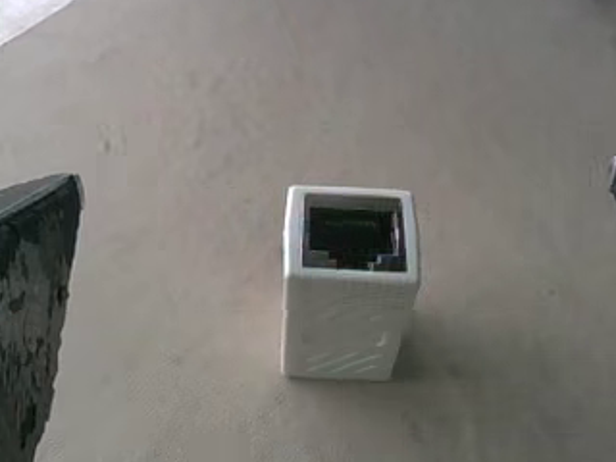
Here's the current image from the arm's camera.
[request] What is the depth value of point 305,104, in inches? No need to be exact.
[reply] about 7 inches
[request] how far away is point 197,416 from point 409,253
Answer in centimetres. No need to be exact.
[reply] about 5 centimetres
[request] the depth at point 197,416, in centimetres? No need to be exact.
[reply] about 13 centimetres
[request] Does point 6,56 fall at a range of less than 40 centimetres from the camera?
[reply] yes
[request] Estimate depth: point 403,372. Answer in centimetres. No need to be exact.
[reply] about 14 centimetres
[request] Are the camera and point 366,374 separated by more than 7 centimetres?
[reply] yes
